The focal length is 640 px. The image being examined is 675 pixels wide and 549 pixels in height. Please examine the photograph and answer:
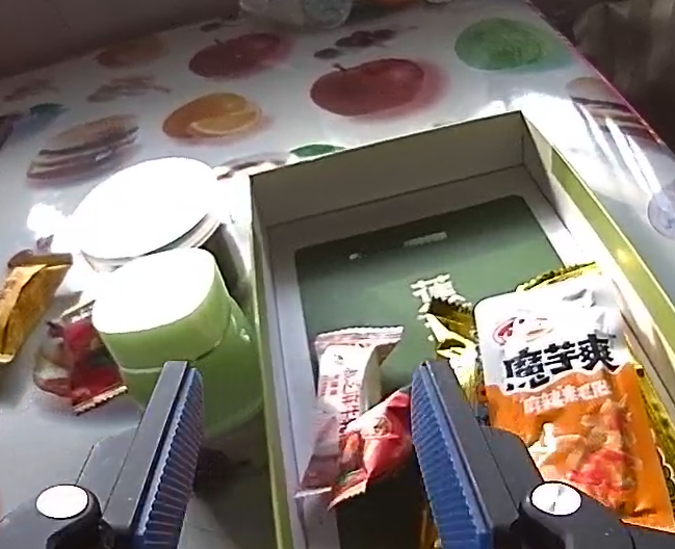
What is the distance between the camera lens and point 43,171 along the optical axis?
1.459 ft

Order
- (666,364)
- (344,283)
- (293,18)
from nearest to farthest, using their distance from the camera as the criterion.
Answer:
(666,364), (344,283), (293,18)

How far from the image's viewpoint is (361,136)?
39.1 cm

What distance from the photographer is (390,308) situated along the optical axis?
0.922 feet

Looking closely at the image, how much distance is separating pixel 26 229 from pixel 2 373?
0.13 meters

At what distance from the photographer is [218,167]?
1.308 ft

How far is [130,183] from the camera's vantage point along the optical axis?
0.949 feet

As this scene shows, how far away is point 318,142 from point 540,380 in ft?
0.78

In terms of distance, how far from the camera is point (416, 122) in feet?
1.29

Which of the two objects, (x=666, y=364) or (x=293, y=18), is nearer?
(x=666, y=364)

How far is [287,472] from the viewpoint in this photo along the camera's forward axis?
0.21 meters

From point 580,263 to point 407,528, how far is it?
131mm

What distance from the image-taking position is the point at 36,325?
0.32m

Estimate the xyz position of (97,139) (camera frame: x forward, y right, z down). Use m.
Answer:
(0.464, -0.186, -0.103)

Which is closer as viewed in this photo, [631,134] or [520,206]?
[520,206]

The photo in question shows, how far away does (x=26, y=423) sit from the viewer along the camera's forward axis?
0.887ft

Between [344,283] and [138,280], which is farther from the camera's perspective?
[344,283]

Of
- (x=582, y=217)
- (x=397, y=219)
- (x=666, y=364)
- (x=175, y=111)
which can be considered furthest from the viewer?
(x=175, y=111)

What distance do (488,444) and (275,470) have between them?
11.5cm

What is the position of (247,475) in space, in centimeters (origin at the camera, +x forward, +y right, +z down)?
(23.6, -3.4, 7.8)

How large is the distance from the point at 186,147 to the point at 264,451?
0.25m

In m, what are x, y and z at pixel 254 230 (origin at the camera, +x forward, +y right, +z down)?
(0.286, -0.037, -0.020)

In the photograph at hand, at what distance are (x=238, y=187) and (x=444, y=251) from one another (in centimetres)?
13.9
